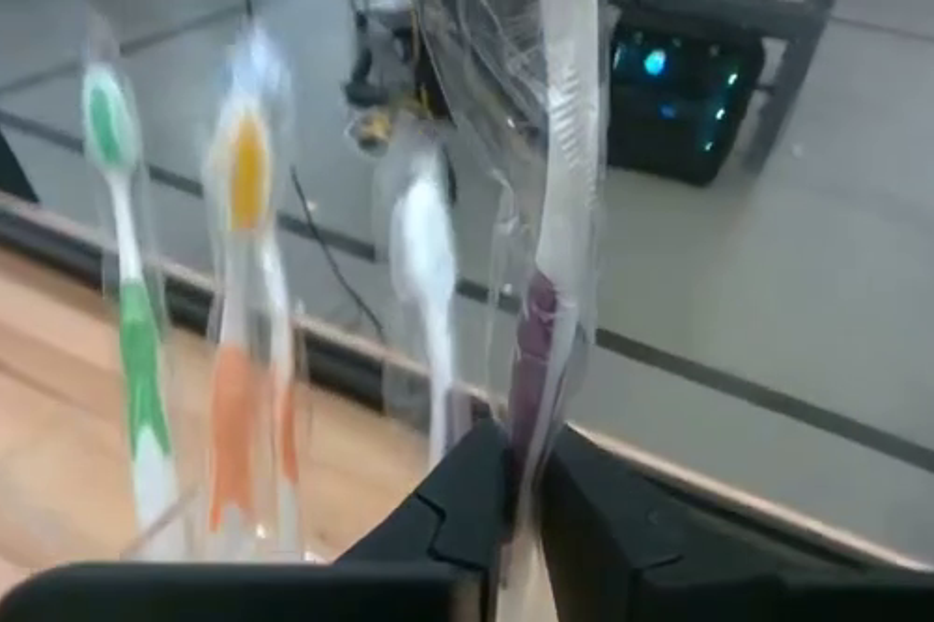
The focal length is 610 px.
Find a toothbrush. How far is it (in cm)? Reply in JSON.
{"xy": [111, 124], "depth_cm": 18.5}
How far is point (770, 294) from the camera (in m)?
1.788
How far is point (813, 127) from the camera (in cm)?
263.5
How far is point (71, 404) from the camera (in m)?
0.294
